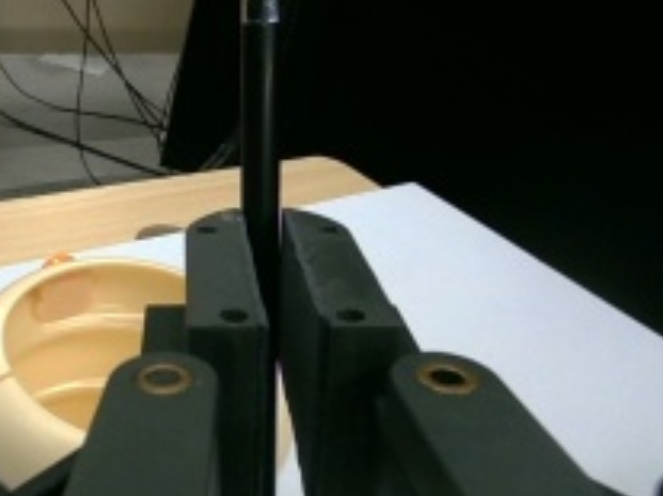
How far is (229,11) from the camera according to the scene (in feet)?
4.432

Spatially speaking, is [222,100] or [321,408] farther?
[222,100]

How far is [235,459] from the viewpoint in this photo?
0.082 meters

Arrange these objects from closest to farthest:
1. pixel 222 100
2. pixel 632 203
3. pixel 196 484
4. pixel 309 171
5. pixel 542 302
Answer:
pixel 196 484
pixel 542 302
pixel 309 171
pixel 632 203
pixel 222 100

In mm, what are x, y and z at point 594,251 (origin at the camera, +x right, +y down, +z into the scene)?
(360, 3, 1057)

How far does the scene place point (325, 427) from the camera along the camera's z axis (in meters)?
0.083

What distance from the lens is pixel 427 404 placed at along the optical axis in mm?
71

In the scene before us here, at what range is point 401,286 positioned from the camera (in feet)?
1.571

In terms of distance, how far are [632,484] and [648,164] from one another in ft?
2.281

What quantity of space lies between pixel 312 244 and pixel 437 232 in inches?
18.64

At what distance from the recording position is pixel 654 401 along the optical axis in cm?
45.7

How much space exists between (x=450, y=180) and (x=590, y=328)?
0.717 m

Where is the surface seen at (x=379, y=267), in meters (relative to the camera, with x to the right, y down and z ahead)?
(0.030, 0.013, 0.491)

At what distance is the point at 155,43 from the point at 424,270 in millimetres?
1484

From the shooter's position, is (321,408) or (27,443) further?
(27,443)

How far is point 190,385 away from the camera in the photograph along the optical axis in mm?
69

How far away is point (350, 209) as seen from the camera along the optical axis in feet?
1.806

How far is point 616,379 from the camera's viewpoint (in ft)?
1.523

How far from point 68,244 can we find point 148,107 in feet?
5.758

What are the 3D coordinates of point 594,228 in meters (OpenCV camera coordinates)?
(0.359, -0.028, 1.052)

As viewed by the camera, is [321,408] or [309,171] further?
[309,171]

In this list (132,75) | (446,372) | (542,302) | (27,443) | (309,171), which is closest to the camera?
(446,372)

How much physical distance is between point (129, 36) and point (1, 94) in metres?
0.645
